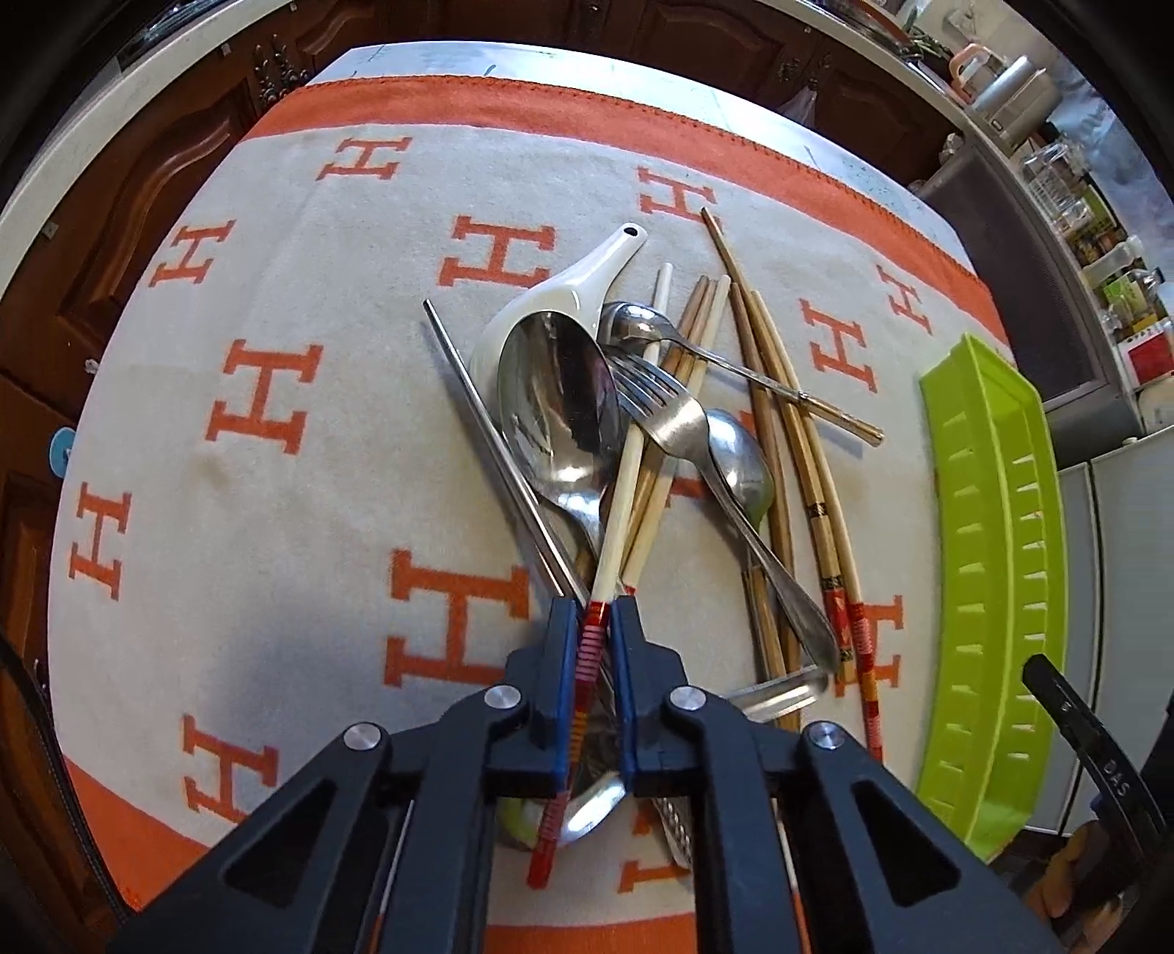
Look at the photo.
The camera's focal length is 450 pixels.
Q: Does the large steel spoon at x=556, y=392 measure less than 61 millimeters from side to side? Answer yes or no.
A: yes
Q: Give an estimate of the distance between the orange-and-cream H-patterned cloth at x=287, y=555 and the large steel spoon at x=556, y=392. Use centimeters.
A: 10.7 centimeters
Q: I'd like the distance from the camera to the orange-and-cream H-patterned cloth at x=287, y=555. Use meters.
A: 0.128 meters
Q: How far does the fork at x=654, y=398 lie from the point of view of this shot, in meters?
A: 0.148 meters
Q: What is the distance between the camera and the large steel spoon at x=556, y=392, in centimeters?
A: 13.8 centimeters
